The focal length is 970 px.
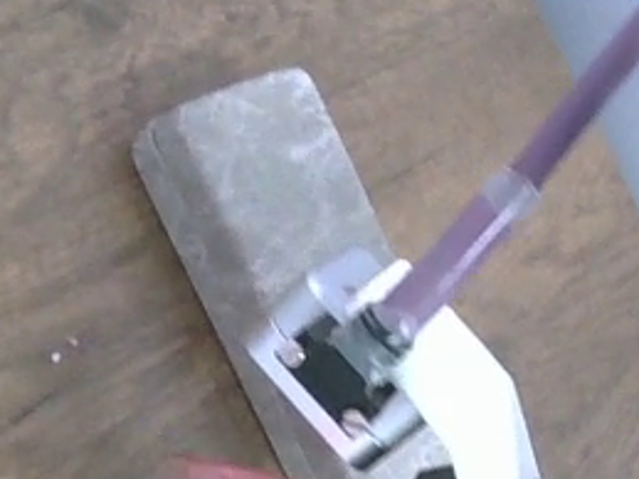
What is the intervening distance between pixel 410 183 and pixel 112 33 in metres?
0.148

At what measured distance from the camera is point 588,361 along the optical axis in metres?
0.484

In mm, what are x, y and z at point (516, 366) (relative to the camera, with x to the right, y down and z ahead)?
(91, 59, 449)

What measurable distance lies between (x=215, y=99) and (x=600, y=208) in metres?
0.264

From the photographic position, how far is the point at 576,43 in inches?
22.77

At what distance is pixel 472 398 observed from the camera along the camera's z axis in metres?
0.197

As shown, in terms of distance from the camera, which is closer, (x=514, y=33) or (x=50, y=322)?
(x=50, y=322)

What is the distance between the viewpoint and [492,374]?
0.212 meters

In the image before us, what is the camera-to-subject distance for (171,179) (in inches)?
13.16

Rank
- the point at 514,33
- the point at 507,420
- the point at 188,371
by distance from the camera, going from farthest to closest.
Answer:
the point at 514,33, the point at 188,371, the point at 507,420

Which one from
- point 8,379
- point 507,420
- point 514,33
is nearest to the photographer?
point 507,420

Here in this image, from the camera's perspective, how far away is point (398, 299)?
0.186m

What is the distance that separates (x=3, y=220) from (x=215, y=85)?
0.356 ft

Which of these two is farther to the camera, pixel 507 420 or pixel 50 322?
pixel 50 322

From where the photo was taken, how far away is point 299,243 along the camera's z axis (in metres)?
0.341

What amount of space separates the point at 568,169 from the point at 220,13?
0.698 feet

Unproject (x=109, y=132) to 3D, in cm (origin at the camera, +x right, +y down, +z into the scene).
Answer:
(-7.4, -3.7, 34.6)

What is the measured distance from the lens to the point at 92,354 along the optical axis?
31.7 cm

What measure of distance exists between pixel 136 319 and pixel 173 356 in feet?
0.061

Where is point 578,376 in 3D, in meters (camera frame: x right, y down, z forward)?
(0.127, 0.068, 0.476)

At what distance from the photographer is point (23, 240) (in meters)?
0.313

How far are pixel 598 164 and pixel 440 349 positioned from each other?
36.1cm

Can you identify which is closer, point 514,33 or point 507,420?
point 507,420
